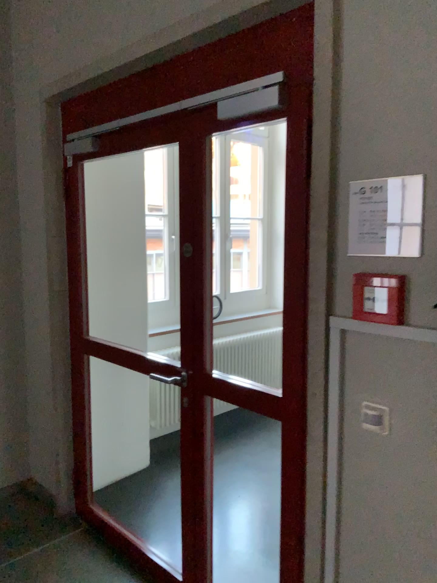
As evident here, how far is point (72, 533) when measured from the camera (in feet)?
8.94

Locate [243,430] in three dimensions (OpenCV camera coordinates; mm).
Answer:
(216, 1206, 4004)

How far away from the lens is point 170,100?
6.61ft

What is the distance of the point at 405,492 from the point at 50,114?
2.46m

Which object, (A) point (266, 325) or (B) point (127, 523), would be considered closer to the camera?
(B) point (127, 523)

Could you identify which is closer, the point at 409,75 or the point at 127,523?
the point at 409,75

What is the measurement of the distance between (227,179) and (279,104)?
3.15 meters

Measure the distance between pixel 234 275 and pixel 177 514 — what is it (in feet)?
8.41

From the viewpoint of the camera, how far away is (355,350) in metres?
1.43

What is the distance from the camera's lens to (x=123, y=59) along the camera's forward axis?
211 centimetres

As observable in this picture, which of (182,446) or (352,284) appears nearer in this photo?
(352,284)

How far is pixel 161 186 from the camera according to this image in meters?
4.22

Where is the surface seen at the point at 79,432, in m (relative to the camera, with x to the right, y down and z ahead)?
(-0.79, 0.85, 2.78)

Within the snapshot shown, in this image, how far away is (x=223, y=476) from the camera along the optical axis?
328cm

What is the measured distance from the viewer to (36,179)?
2.93 metres

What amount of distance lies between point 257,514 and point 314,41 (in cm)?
252

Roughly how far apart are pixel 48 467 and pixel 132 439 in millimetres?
572

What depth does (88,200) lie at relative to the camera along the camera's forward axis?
9.75ft

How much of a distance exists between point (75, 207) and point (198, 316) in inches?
47.0

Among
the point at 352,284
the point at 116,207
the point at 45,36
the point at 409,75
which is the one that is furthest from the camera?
the point at 116,207

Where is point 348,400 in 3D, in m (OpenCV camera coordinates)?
(0.40, 0.35, 1.46)

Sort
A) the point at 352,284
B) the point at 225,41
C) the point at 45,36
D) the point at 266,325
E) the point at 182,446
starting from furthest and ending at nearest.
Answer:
the point at 266,325
the point at 45,36
the point at 182,446
the point at 225,41
the point at 352,284

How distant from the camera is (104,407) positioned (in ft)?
10.5
